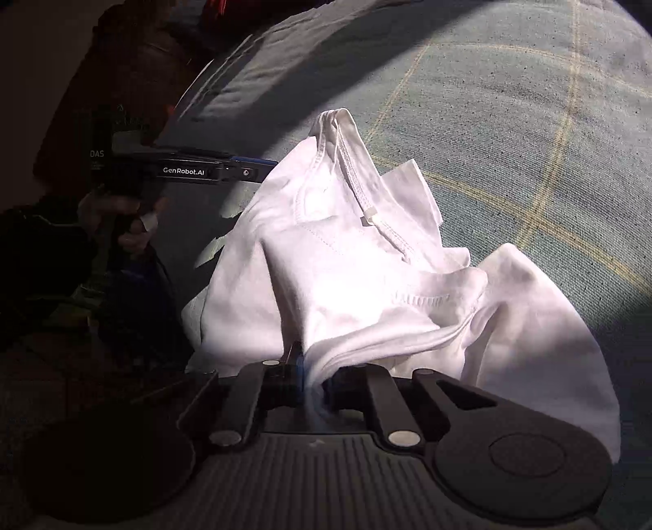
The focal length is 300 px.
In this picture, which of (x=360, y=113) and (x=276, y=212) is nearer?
(x=276, y=212)

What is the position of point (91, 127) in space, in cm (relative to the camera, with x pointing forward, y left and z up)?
(18.1, 19.2, 13.1)

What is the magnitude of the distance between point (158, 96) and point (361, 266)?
1397 mm

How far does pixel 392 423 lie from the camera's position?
0.061m

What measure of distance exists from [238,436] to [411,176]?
20.3cm

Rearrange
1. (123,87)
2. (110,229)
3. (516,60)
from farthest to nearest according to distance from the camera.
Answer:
(123,87) > (110,229) > (516,60)

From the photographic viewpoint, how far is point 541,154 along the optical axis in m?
0.144

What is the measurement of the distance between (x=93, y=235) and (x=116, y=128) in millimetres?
115

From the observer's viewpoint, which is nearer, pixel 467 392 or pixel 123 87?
pixel 467 392

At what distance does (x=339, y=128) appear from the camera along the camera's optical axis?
20.1 centimetres

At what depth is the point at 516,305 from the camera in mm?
134

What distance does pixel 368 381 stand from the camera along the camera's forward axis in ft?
0.276

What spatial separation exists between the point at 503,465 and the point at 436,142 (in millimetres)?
220

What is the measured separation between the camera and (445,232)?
0.186 meters

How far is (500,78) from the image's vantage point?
0.550ft

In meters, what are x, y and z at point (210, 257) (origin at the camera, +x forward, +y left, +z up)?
(0.409, 0.149, 0.033)

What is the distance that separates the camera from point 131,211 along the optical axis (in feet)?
0.806

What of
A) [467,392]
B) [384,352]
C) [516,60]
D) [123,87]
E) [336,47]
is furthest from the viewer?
[123,87]

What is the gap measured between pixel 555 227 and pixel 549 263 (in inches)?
0.90

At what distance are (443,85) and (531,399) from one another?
0.245 m

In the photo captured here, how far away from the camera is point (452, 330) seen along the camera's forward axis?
12.6 centimetres

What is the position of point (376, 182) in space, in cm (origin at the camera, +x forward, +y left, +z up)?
(18.9, -3.9, 6.4)
